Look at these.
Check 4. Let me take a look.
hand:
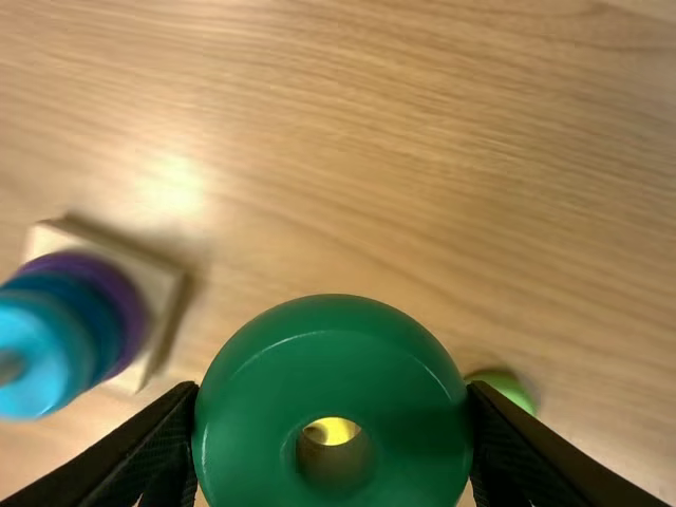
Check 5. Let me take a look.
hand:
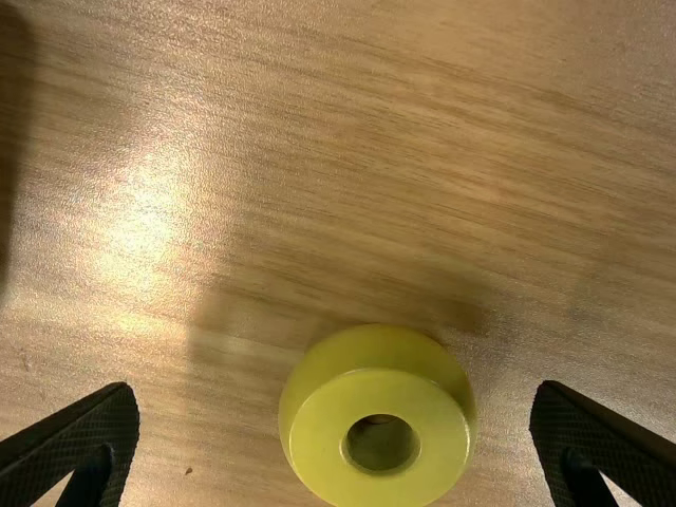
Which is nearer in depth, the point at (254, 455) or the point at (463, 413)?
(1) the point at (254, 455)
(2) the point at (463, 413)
(2)

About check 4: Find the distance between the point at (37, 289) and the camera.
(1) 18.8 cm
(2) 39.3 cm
(1)

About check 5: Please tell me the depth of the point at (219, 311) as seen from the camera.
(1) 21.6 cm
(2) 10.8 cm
(2)

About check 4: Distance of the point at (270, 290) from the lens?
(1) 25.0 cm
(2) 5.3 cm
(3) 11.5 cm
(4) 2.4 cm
(1)

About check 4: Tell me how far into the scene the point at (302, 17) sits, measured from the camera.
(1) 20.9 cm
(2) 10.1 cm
(1)

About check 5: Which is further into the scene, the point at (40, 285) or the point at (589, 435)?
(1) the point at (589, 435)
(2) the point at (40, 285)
(2)

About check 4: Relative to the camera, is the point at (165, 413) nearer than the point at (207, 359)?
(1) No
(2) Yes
(2)

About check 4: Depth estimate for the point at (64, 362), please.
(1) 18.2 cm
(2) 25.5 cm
(1)

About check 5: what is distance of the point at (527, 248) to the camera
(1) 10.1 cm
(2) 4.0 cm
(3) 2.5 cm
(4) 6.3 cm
(1)

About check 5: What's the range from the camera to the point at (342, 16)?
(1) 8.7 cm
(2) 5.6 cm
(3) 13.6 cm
(1)

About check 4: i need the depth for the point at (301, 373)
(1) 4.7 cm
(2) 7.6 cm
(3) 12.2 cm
(2)

